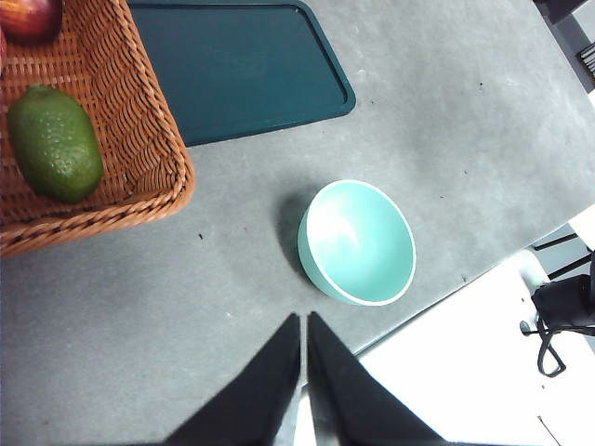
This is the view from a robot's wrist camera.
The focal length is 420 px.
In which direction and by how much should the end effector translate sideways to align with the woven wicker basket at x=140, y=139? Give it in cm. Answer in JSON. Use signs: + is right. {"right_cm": -13.0}
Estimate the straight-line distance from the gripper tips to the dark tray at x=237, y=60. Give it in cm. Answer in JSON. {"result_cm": 40.1}
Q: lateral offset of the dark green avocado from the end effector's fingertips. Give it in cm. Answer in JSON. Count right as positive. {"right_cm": -16.3}
